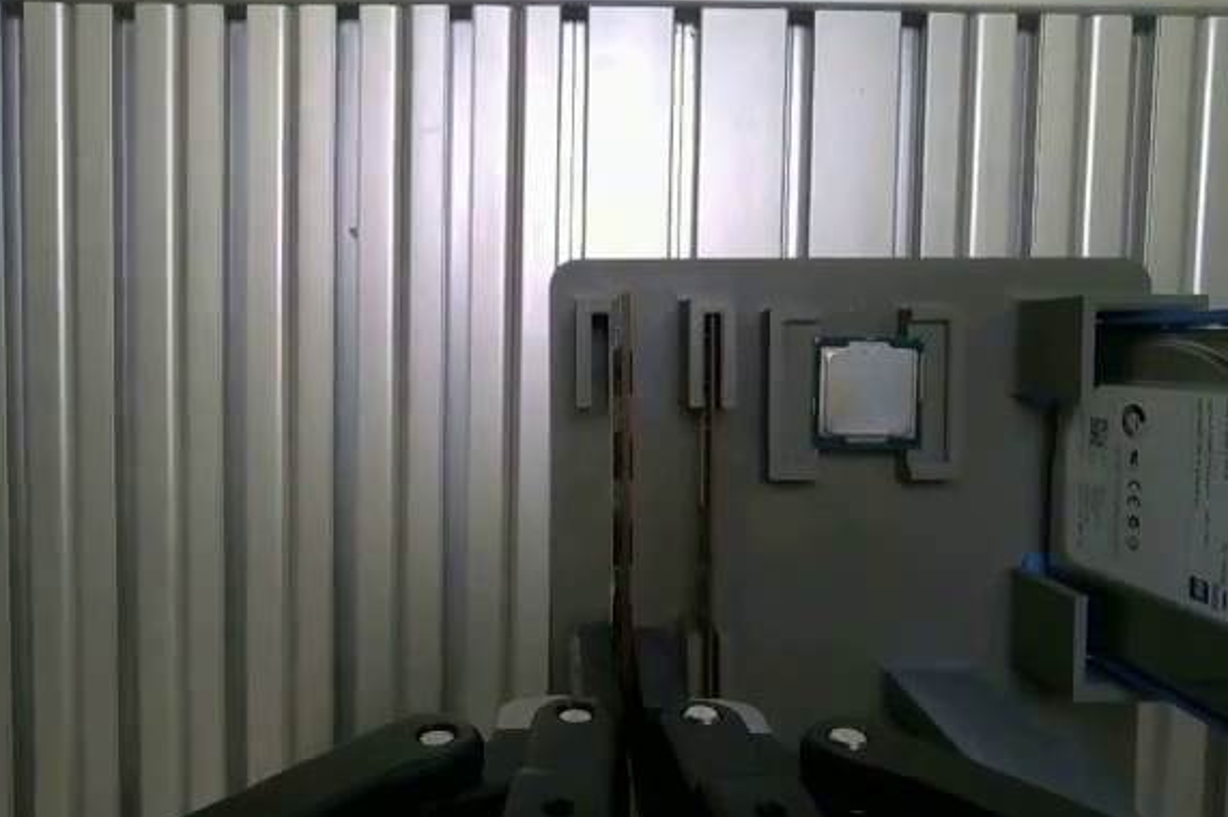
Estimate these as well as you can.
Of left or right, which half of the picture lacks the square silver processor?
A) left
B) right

A

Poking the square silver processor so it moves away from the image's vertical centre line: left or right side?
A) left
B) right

A

